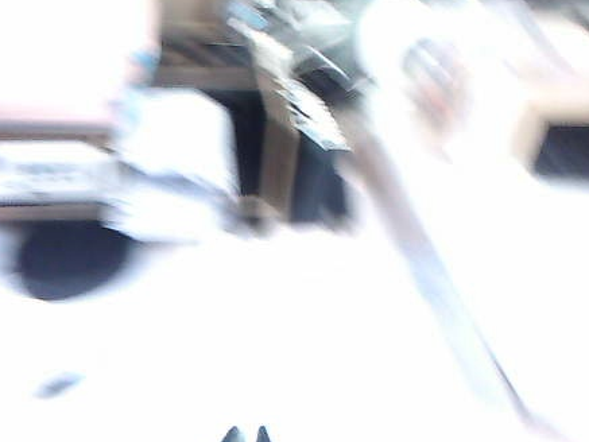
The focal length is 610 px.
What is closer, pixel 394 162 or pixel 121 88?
pixel 121 88

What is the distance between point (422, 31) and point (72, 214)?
1.120ft

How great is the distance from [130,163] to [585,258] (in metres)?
0.345

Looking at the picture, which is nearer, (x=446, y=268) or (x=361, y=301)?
(x=361, y=301)

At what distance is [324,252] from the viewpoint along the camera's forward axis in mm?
529

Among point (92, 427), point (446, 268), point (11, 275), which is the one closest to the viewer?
point (92, 427)

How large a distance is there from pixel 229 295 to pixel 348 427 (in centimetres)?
14.0

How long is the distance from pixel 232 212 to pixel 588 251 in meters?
0.298

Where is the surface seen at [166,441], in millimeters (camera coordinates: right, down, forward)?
(-75, 130, 371)

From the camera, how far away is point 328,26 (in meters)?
0.694

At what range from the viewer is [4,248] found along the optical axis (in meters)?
0.494

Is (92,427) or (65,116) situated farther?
(65,116)

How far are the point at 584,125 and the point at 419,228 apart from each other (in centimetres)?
17.0

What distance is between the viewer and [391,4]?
571mm

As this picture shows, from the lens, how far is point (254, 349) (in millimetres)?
433

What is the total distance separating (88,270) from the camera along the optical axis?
1.567 feet

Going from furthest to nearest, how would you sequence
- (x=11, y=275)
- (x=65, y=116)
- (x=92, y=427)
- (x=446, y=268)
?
1. (x=446, y=268)
2. (x=11, y=275)
3. (x=65, y=116)
4. (x=92, y=427)

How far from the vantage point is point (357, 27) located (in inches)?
27.08

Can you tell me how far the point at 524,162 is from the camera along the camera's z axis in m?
0.557

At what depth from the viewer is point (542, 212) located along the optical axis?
0.512m

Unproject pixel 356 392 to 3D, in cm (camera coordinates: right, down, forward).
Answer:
(4.1, 11.4, 41.1)

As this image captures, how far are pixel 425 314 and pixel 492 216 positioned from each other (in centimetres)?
10.1

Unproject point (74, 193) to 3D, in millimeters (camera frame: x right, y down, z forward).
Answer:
(-170, -22, 481)
